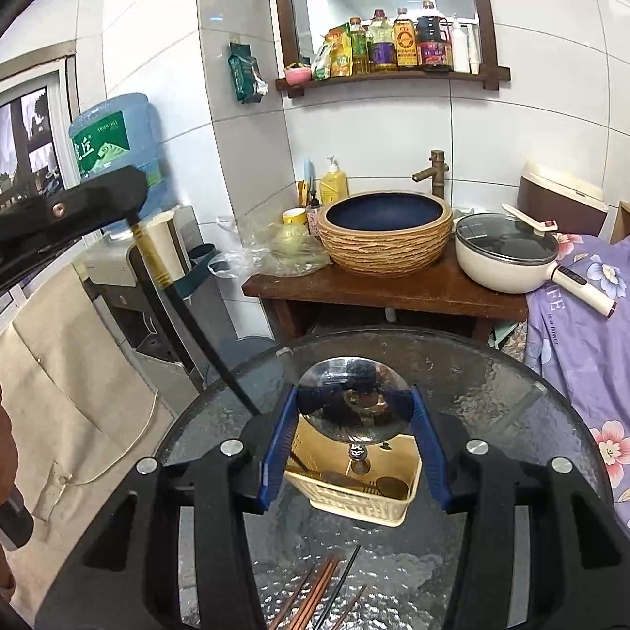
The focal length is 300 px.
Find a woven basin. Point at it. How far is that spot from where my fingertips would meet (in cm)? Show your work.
Where the fingertips would meet: at (354, 395), depth ≈ 12.9 cm
Woven basin: at (370, 232), depth ≈ 69.6 cm
Ahead = object depth − fingertip depth = 69.6 − 12.9 = 56.7 cm
Right of the fingertips ≈ 4.3 cm
Down from the fingertips ≈ -22.9 cm
Distance = √(ahead² + right² + down²) = √(56.7² + 4.3² + (-22.9)²) = 61.3 cm
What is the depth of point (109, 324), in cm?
82.3
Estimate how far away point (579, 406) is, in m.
0.526
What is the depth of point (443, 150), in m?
0.881
